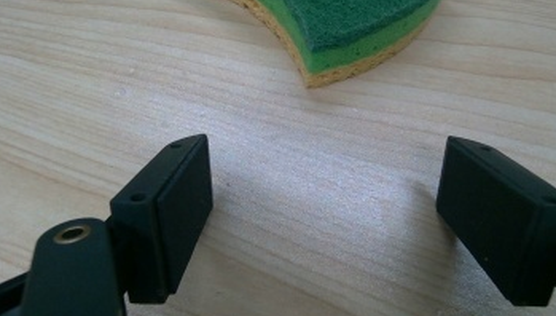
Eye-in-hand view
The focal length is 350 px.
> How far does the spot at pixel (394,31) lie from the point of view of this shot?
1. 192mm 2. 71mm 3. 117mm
3
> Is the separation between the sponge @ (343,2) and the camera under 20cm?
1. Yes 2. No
1
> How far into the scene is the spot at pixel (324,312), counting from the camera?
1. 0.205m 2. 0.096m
2
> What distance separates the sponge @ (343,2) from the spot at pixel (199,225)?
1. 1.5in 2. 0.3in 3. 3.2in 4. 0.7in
3
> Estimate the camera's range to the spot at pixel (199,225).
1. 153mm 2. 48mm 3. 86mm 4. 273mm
3
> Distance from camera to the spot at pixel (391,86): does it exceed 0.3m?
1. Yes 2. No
2
